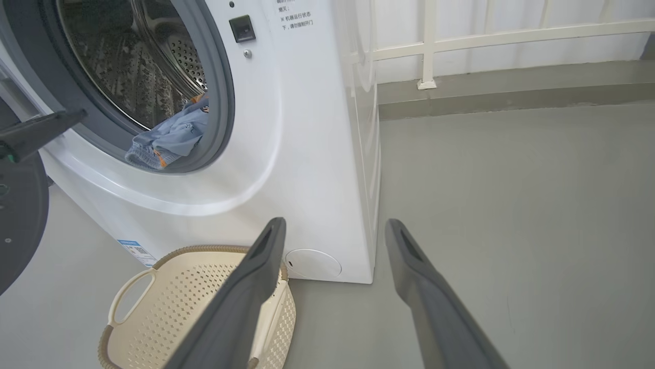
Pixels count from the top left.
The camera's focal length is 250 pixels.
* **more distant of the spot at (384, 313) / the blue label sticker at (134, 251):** The blue label sticker at (134, 251)
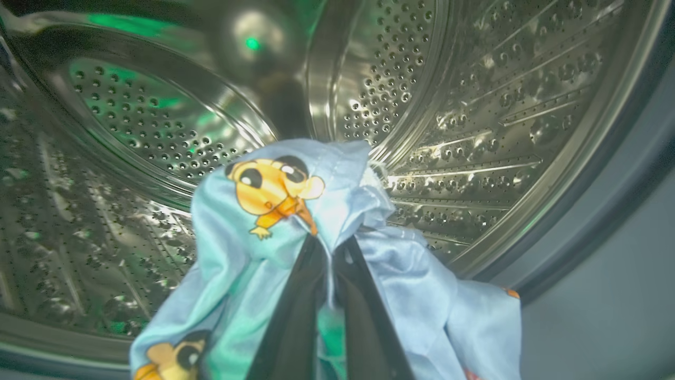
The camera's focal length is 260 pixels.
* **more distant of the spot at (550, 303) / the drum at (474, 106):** The drum at (474, 106)
